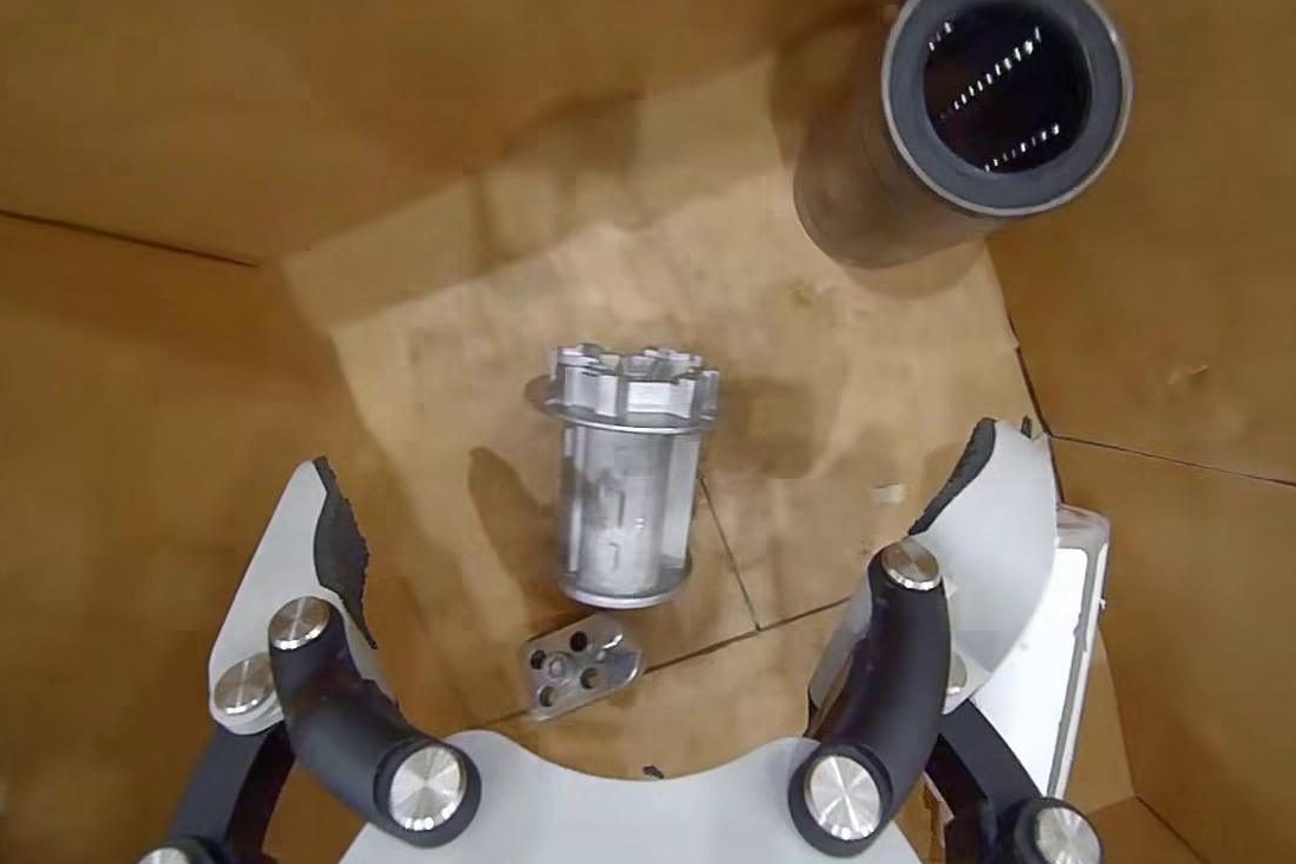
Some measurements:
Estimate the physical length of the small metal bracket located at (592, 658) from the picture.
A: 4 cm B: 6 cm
A
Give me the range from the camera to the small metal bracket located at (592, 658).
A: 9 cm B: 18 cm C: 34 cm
B
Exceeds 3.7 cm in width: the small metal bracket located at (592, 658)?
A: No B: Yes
A
